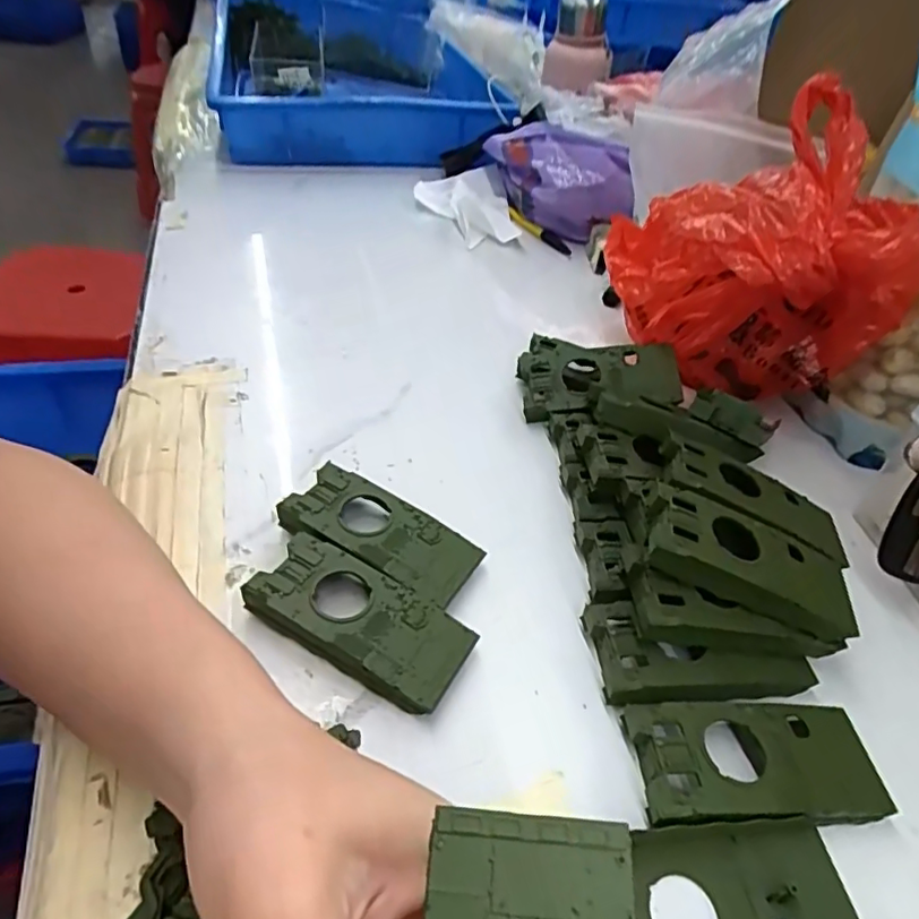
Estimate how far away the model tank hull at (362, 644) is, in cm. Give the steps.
Edges: (255, 573), (444, 693)
Physical size: about 10.6 cm
Size in pixels = sqrt((444 - 255)^2 + (693 - 573)^2) = 224 px
Focal length: about 640 px
Distance from the camera = focal length * physical size / size in pixels = 640 * 10.6 / 224 = 30.3 cm
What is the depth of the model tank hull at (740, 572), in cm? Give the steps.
Edges: (652, 522), (852, 606)
Physical size: about 10.6 cm
Size in pixels = sqrt((852 - 652)^2 + (606 - 522)^2) = 217 px
Distance from the camera = focal length * physical size / size in pixels = 640 * 10.6 / 217 = 31.3 cm
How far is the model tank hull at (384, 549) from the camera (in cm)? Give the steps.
Edges: (289, 495), (465, 583)
Physical size: about 10.4 cm
Size in pixels = sqrt((465 - 289)^2 + (583 - 495)^2) = 197 px
Distance from the camera = focal length * physical size / size in pixels = 640 * 10.4 / 197 = 33.8 cm
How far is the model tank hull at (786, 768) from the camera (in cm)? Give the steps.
Edges: (621, 715), (894, 811)
Physical size: about 12.3 cm
Size in pixels = sqrt((894 - 621)^2 + (811 - 715)^2) = 289 px
Distance from the camera = focal length * physical size / size in pixels = 640 * 12.3 / 289 = 27.2 cm
